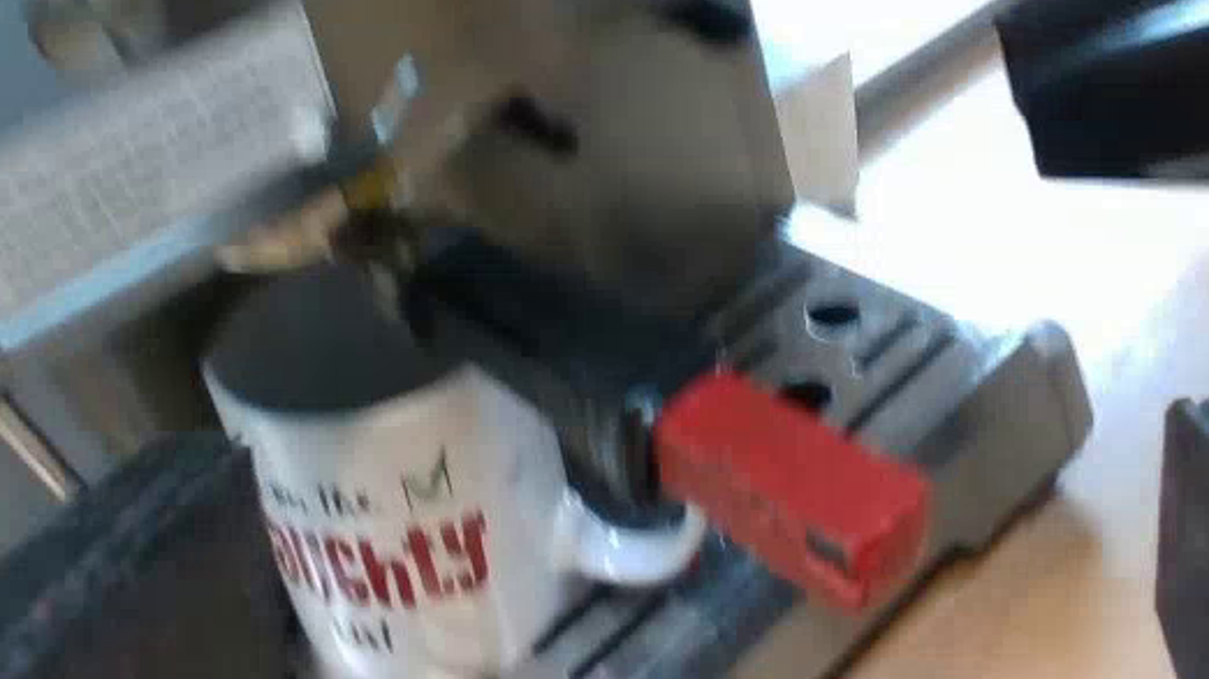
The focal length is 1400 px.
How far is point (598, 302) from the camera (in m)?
0.269
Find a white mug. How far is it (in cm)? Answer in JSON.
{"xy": [434, 536], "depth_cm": 34.9}
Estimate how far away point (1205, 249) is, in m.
0.587
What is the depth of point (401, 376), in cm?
33.6
